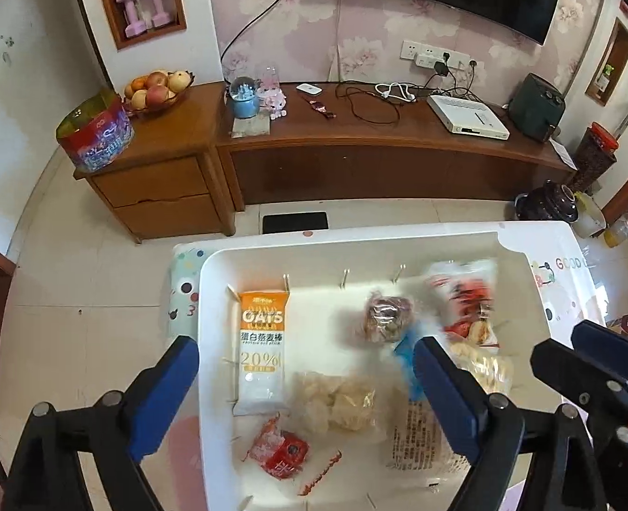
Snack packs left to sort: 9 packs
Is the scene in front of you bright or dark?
Bright

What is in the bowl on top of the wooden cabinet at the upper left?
Fruit

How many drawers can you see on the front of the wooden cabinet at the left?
Two

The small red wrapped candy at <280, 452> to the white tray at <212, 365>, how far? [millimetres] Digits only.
95

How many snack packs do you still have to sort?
9 packs

